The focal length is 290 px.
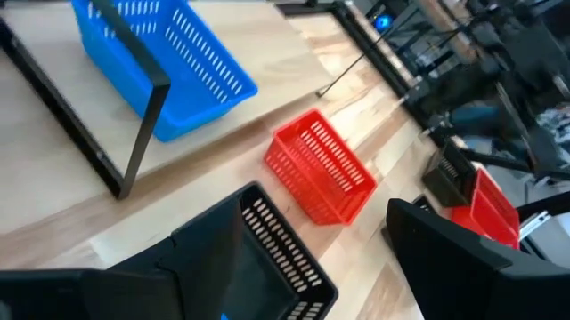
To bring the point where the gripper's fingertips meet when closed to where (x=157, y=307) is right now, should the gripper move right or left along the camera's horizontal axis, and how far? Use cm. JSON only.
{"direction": "left", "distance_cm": 3.4}

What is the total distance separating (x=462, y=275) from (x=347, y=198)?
1.290 feet

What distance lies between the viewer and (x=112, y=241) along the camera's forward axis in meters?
0.268

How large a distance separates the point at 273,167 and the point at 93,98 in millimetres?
226

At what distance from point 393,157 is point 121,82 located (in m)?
0.521

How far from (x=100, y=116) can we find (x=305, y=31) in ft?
1.676

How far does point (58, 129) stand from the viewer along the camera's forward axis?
0.284 m

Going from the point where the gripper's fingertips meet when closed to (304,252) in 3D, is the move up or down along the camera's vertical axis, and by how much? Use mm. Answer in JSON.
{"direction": "down", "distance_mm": 80}

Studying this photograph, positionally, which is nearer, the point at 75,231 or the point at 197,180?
the point at 75,231

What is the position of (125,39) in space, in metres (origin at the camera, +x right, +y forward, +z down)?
(-0.089, 0.156, -0.067)

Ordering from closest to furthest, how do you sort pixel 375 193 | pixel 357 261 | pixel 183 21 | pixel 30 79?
pixel 30 79 → pixel 183 21 → pixel 357 261 → pixel 375 193

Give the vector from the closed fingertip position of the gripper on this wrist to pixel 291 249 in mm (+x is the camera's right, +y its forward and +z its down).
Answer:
(-6, 214, 78)

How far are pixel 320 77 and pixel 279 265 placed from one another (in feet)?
1.102

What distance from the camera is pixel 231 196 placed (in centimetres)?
30.2

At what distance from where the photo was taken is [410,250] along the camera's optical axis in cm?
9.0

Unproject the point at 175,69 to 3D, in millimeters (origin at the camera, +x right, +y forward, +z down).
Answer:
(-136, 346, -112)

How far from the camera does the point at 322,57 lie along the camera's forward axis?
2.126ft

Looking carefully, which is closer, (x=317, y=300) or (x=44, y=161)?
(x=44, y=161)

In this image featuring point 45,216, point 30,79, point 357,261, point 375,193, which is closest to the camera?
point 45,216

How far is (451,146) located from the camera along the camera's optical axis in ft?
2.487

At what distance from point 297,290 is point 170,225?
0.162 meters

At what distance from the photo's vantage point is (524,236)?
2.314ft

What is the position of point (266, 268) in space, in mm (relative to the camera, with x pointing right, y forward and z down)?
(-25, 337, 124)

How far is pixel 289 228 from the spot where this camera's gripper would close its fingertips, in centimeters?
21.4

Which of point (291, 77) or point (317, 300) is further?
point (291, 77)

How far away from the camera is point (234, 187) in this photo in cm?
36.8

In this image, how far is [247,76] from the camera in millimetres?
331
